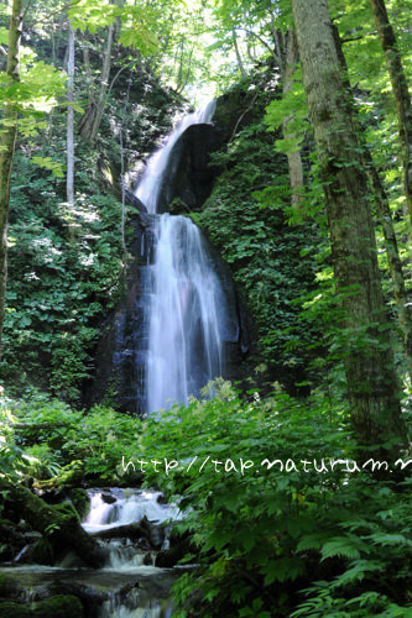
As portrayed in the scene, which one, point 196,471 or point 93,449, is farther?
point 93,449

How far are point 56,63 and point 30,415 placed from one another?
2126cm

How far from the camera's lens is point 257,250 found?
16.7 meters

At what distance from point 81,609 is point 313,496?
256cm

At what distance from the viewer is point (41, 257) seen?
15394 millimetres

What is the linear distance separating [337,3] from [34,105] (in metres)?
4.47

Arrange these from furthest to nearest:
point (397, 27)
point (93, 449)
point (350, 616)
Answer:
point (93, 449)
point (397, 27)
point (350, 616)

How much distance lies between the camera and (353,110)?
4111 mm

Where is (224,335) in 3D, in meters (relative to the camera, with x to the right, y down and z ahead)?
(0.50, 0.72, 14.80)

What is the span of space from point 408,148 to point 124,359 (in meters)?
9.92

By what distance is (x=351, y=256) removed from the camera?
3.52 metres

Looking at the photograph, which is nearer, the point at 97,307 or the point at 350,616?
the point at 350,616

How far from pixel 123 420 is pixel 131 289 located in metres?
6.30

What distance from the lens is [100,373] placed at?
14.2 metres

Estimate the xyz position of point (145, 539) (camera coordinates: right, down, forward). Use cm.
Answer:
(-73, 270, 638)

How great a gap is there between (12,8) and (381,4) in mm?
4488

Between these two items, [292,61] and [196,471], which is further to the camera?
[292,61]

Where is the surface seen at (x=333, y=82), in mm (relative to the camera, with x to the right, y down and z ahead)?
(919, -1642, 3670)

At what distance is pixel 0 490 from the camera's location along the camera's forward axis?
5622mm

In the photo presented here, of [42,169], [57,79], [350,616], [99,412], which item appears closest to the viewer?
[350,616]

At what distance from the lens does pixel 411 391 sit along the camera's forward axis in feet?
20.7

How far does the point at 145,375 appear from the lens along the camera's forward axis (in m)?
14.1

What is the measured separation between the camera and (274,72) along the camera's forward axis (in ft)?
68.0
